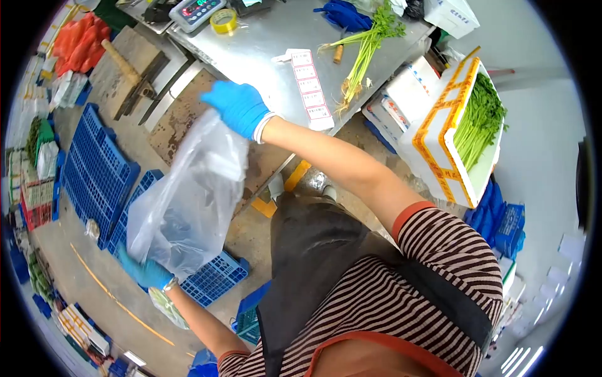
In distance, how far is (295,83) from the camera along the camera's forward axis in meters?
0.567

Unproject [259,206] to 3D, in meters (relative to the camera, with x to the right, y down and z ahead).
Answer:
(-0.277, 0.142, 1.405)

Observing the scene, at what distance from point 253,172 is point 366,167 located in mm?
583

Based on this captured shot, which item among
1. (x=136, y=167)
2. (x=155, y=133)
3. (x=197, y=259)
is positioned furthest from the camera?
(x=136, y=167)

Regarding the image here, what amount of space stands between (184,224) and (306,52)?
71.4cm

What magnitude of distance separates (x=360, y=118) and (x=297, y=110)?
98.1 cm

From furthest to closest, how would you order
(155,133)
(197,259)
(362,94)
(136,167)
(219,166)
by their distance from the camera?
1. (136,167)
2. (155,133)
3. (362,94)
4. (197,259)
5. (219,166)

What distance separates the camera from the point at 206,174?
55.3cm

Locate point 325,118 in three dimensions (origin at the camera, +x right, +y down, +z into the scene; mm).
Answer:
(91, -213, 580)

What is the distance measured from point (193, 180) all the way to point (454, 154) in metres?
0.904

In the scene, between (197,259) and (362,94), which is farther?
(362,94)

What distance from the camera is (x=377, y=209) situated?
0.996 feet

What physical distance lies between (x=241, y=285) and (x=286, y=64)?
1632 millimetres

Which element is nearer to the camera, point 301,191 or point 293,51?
point 293,51

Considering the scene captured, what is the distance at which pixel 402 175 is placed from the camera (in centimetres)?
154.4

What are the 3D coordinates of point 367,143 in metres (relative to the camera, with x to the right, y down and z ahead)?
(0.564, -0.350, 1.457)

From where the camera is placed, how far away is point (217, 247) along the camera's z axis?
47.5cm

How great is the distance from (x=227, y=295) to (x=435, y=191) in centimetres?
162.2

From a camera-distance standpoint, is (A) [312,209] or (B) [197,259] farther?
(A) [312,209]

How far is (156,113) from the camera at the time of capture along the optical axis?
78.3 centimetres

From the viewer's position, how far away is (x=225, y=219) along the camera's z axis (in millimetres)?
491

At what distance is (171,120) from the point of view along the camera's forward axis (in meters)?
0.735

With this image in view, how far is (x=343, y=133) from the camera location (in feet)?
4.659
